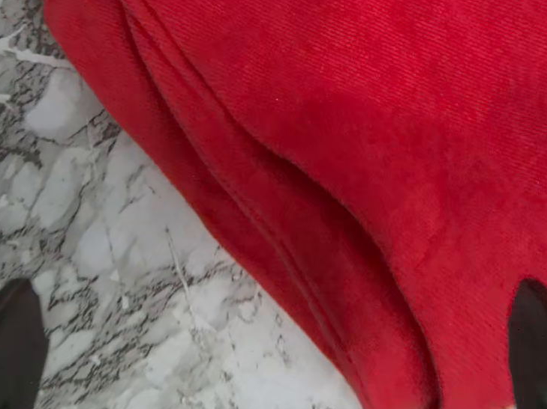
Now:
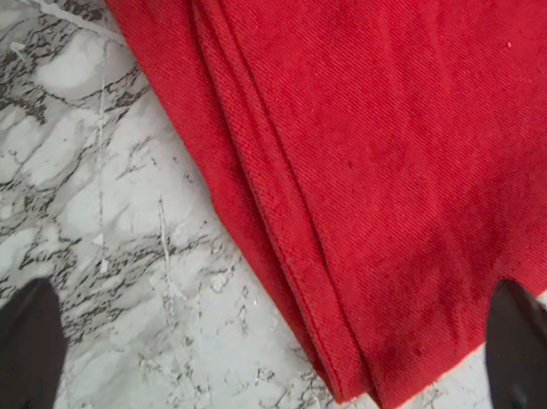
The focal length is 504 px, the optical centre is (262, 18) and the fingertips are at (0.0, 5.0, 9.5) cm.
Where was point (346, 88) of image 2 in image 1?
[336, 72]
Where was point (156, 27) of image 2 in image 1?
[97, 49]
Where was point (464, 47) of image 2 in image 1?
out of view
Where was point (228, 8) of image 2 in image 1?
[159, 11]
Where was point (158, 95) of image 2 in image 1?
[117, 118]
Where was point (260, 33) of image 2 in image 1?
[206, 31]
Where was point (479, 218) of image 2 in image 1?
out of view
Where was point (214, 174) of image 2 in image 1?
[194, 191]
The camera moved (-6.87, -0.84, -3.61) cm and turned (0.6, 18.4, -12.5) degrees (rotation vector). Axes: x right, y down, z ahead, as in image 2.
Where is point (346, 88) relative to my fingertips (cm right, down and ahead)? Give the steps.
Match in image 1: (336, 72)
Lens distortion: small
With the camera's turn undone = (336, 72) rotated by (-0.6, -18.4, 12.5) degrees = (160, 75)
Shift in x = 160 - 346 = -186 px
Pixels from centre = 160 - 262 = -102 px
Depth = (focal length × move right - pixels from centre × move ahead) / shift = (504 × (-6.87) - (-102) × (-3.61)) / (-186) = (-3462.48 - 368.22) / (-186) = -3830.7 / (-186) = 20.6 cm
Right of the camera ≈ 3.4 cm
Down from the camera ≈ 2.7 cm
Offset = (right, down, depth) - fingertips = (3.4, 2.7, 20.6) - (0.0, 5.0, 9.5) = (3.4, -2.3, 11.1) cm
Between the fingers? no
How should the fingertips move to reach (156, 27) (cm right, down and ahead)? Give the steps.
Match in image 1: (97, 49)
Lens distortion: small
With the camera's turn undone = (97, 49) rotated by (-0.6, -18.4, 12.5) degrees = (-114, -3)
Shift in x = -114 - 156 = -270 px
Pixels from centre = -114 - 262 = -376 px
Depth = (focal length × move right - pixels from centre × move ahead) / shift = (504 × (-6.87) - (-376) × (-3.61)) / (-270) = (-3462.48 - 1357.36) / (-270) = -4819.84 / (-270) = 17.9 cm
Right of the camera = (x - centre x) × depth / focal length = (156 - 262) × 17.9 / 504 = -3.8 cm
Down from the camera = (y - centre y) × depth / focal length = (27 - 18) × 17.9 / 504 = 0.3 cm
Offset = (right, down, depth) - fingertips = (-3.8, 0.3, 17.9) - (0.0, 5.0, 9.5) = (-3.8, -4.7, 8.4) cm
Between the fingers? no
